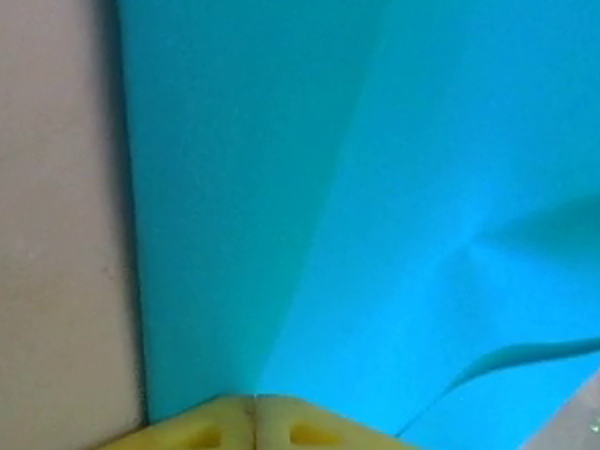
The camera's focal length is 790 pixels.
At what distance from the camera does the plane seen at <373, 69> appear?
94 millimeters

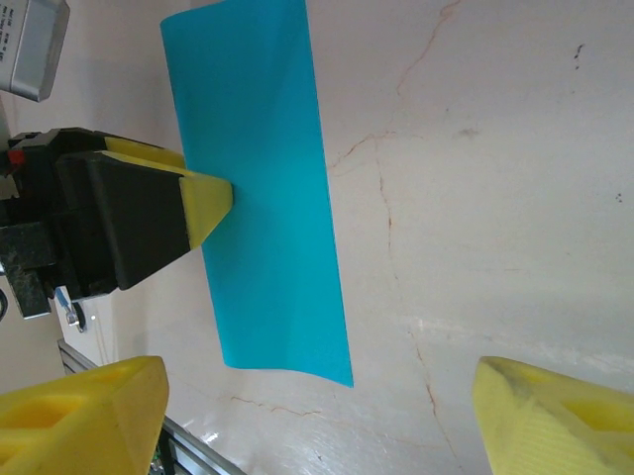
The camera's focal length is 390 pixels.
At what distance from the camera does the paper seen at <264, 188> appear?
206 millimeters

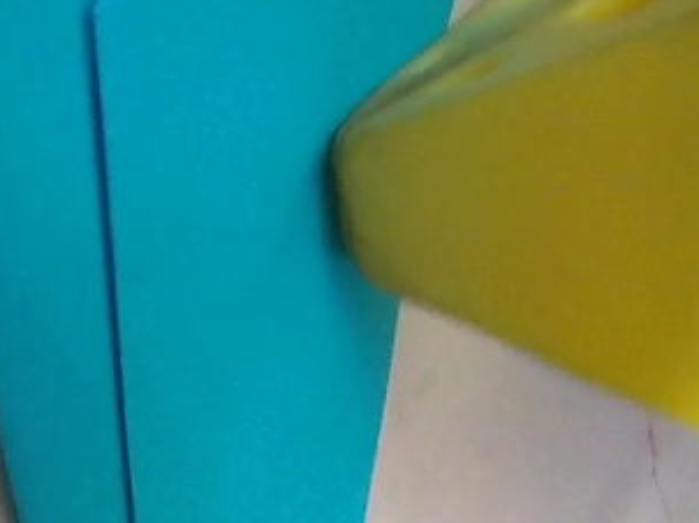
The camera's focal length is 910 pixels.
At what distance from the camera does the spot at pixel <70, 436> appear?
66 millimeters

